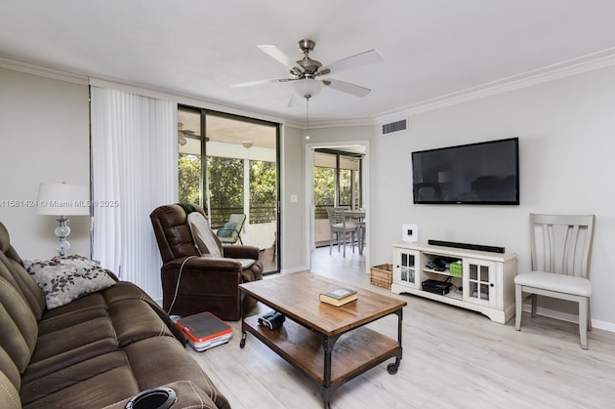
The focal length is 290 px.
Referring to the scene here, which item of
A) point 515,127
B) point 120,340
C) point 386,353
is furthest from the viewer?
point 515,127

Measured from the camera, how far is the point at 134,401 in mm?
816

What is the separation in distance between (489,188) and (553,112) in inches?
35.1

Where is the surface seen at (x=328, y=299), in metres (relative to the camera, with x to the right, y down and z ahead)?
(0.14, 0.64, 1.95)

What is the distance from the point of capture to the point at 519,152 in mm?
3015

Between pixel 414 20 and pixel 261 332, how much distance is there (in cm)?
246

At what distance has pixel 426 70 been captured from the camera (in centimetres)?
280

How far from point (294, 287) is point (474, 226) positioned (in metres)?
2.35

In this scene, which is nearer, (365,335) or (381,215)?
(365,335)

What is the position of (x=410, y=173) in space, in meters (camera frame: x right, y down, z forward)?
(1.42, -0.43, 4.00)

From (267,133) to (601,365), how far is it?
429 cm

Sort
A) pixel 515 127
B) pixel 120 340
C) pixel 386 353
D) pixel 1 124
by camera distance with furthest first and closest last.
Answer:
pixel 515 127, pixel 1 124, pixel 386 353, pixel 120 340

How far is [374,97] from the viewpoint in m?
3.53

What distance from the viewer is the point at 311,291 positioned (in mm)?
2214

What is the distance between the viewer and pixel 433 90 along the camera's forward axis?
3.33 meters

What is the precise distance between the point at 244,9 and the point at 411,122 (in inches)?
110

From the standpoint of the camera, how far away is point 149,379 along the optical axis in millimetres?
1129

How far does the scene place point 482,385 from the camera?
1831mm

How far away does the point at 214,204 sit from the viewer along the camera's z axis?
154 inches

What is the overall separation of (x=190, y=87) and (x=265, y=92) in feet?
2.70

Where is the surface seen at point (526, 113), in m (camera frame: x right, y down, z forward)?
(2.25, -0.93, 2.98)

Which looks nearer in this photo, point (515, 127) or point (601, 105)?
point (601, 105)

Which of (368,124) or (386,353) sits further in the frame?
(368,124)
